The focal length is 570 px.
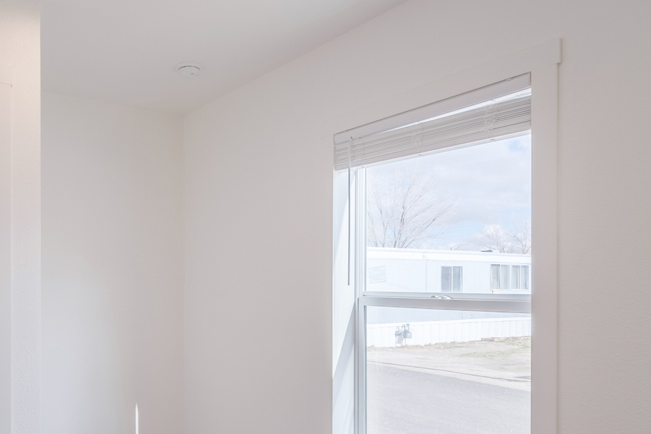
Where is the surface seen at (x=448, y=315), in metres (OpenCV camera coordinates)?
(0.46, 0.41, 2.44)

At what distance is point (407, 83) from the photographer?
2.60m

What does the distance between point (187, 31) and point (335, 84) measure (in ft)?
2.47

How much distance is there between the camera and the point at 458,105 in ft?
7.90

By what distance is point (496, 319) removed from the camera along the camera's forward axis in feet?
7.54

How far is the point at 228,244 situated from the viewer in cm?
351

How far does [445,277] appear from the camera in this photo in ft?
8.13

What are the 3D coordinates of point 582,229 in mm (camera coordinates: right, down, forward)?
(763, 61, 2042)

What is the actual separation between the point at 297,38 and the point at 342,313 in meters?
1.36

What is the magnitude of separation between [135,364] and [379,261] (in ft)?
6.12

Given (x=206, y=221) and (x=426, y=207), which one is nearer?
(x=426, y=207)

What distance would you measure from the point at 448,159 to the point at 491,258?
0.46 meters

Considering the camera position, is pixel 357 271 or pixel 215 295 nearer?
pixel 357 271

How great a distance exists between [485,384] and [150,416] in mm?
2313

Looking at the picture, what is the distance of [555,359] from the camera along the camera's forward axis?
2.04 meters

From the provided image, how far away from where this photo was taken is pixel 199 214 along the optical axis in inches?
149

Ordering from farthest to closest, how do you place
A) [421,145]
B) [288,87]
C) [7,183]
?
[288,87]
[421,145]
[7,183]

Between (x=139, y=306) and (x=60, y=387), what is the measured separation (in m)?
0.75

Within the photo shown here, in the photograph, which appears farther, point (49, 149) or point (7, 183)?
point (49, 149)

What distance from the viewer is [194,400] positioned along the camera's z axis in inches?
146

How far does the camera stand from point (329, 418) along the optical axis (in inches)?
108

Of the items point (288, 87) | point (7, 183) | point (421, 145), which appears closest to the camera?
point (7, 183)

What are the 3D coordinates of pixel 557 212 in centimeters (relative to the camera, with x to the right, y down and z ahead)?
(71, 0, 210)
